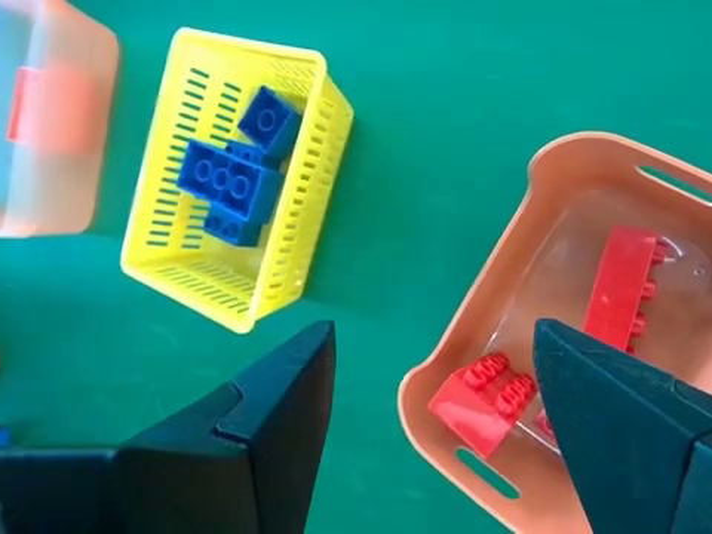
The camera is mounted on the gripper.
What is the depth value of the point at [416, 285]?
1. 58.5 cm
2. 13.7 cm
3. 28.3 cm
3

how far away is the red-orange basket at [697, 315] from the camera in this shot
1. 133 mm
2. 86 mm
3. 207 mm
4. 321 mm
3

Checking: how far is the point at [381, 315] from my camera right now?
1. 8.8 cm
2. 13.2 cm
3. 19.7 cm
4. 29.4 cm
4

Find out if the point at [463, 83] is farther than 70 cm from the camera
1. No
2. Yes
1

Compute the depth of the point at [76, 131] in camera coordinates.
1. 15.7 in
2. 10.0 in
1

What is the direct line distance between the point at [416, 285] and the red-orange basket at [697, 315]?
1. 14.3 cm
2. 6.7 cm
1

